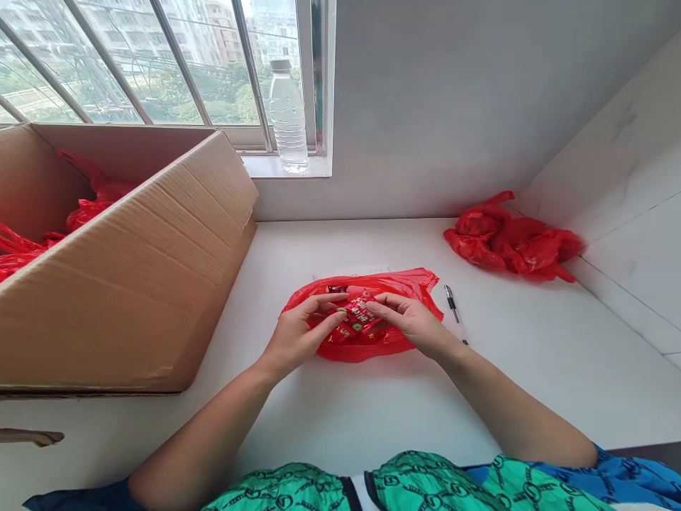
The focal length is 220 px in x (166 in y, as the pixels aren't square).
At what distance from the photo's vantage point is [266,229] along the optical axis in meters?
0.59

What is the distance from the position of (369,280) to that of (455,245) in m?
0.28

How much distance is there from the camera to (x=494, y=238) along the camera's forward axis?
56.6 centimetres

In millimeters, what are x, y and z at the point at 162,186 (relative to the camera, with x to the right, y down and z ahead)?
(-190, -97, 234)

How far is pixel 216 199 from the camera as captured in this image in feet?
1.04

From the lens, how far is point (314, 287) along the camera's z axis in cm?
36.7

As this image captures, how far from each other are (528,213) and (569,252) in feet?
0.54

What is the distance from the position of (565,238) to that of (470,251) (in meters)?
0.21

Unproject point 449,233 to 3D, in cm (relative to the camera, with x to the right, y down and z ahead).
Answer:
(27.4, -7.3, 57.0)

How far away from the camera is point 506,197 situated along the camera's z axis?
60.1 cm

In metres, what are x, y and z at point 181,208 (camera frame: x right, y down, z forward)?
(-0.183, -0.072, 0.253)

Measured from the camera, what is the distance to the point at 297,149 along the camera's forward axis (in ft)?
1.53

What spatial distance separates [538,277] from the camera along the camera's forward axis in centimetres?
48.7

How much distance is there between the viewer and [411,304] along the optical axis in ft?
1.03

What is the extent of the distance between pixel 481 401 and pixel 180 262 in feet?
1.32

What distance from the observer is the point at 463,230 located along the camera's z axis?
0.55m
